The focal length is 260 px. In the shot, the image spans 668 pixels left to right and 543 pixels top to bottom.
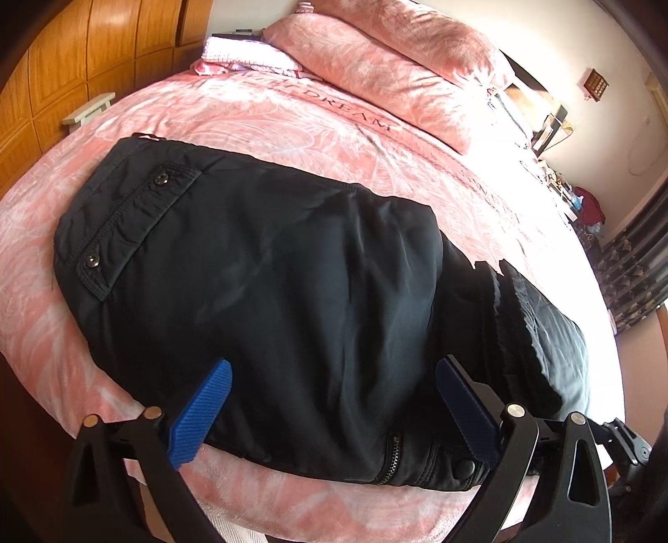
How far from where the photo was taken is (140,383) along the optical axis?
4.35 inches

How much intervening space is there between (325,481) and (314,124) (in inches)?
18.21

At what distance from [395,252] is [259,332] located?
12.1 cm

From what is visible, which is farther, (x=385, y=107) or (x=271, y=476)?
(x=385, y=107)

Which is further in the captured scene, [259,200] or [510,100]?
[510,100]

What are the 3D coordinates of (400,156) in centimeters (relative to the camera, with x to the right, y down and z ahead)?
(11.8, -22.0, 39.5)

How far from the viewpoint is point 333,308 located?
159 mm

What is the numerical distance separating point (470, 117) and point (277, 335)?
2.210ft

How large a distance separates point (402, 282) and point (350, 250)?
0.04 m

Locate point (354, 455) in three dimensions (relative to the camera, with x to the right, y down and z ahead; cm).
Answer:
(1.3, 10.2, 12.5)

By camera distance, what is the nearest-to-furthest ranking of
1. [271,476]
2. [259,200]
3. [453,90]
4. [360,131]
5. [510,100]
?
1. [271,476]
2. [259,200]
3. [360,131]
4. [453,90]
5. [510,100]

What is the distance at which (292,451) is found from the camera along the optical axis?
120mm

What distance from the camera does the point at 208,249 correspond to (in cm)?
14.7

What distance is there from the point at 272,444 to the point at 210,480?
5.6cm

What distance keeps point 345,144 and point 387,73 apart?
31.5cm

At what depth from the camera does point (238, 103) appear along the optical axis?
34.6cm

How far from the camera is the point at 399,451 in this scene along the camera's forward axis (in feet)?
0.44

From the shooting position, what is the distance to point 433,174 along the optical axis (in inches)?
15.80

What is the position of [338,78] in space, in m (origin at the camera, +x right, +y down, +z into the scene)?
(0.014, -0.510, 0.488)

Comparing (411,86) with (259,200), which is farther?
(411,86)

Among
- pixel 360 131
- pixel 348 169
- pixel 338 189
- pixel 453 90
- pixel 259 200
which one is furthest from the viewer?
pixel 453 90

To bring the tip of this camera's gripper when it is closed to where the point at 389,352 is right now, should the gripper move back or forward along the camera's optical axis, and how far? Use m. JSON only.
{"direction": "forward", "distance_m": 0.029}

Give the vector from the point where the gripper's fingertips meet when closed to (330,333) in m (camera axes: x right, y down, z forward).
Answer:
(-0.001, -0.004, 0.021)

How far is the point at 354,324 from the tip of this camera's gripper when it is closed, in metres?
0.03

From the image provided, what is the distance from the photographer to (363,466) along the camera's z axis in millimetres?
124

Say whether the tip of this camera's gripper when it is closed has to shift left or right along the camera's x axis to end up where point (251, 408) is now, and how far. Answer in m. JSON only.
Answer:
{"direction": "left", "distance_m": 0.044}

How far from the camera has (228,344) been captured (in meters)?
0.13
